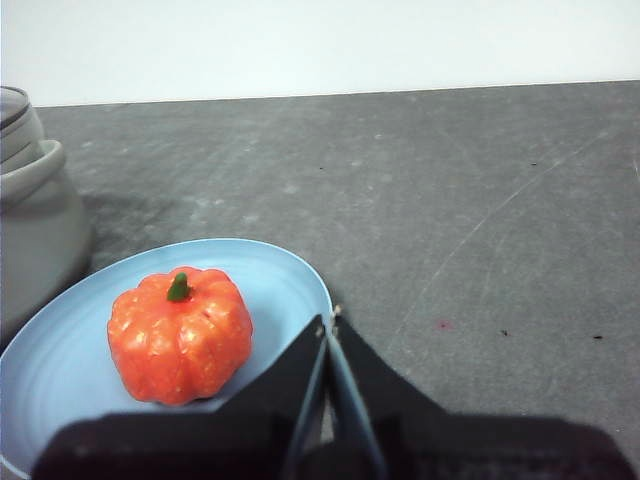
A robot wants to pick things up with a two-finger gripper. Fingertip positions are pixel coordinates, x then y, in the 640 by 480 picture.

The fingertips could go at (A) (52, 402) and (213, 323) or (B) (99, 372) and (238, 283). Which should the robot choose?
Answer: B

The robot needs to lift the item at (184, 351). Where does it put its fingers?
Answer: [[97, 364], [254, 298]]

